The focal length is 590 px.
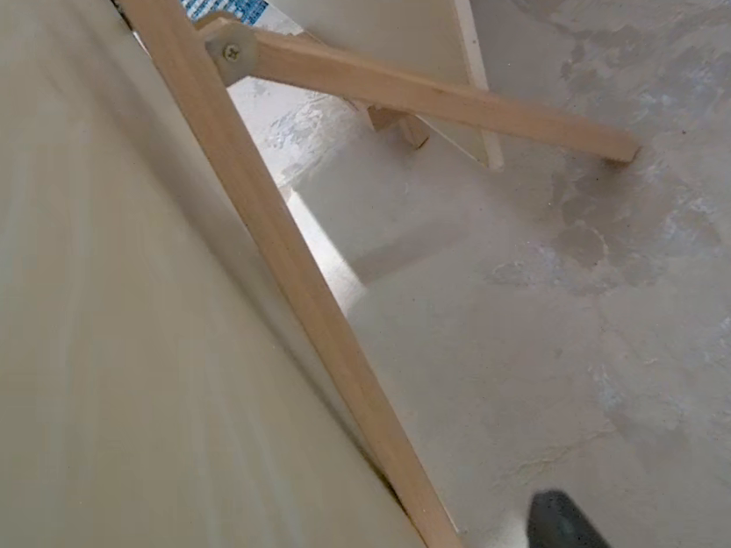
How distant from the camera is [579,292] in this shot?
30.6cm

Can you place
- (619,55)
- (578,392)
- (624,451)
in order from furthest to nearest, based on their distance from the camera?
(619,55) > (578,392) > (624,451)

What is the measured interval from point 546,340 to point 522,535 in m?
0.084

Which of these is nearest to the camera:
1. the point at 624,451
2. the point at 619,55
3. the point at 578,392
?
the point at 624,451

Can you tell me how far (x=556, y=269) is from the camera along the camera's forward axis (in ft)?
1.046

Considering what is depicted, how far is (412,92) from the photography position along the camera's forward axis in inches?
9.71

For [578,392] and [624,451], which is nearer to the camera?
[624,451]

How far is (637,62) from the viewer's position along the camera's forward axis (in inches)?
13.19

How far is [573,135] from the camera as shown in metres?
0.288

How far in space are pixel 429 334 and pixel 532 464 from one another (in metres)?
0.094

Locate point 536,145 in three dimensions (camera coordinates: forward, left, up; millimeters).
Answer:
(360, -106, 76)

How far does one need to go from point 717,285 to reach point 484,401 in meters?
0.122

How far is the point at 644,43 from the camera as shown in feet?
1.104

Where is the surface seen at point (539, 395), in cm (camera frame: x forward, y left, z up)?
(30.0, -8.5, -5.3)

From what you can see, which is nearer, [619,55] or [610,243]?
[610,243]

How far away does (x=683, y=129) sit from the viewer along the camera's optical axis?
30.1 centimetres

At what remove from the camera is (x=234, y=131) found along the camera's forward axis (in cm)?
15.7

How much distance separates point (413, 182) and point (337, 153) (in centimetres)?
10.5

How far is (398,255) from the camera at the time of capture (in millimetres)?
402

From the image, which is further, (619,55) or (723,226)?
(619,55)

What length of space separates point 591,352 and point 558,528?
219 mm

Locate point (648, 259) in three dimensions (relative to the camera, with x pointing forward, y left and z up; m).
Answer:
(0.289, -0.137, 0.009)
